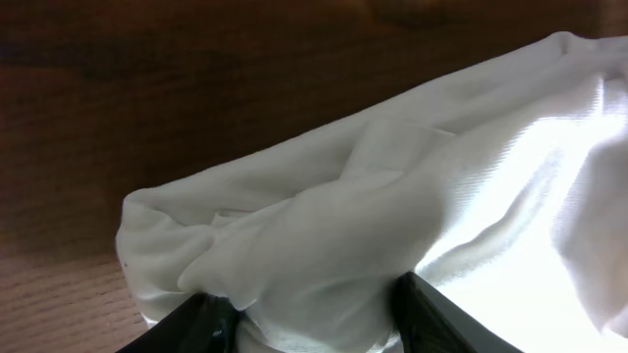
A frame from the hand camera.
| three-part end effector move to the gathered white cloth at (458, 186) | 4.1 centimetres right; 3.1 centimetres up; 0.8 centimetres forward |
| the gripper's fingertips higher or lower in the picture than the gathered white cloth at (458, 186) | lower |
